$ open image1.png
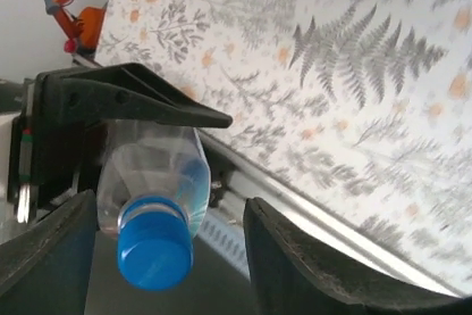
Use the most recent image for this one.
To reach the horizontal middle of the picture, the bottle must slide right.
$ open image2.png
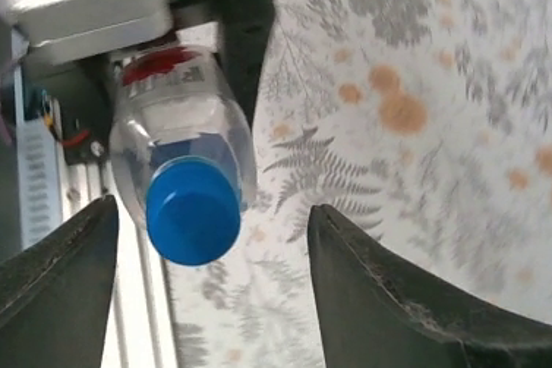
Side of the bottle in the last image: left.
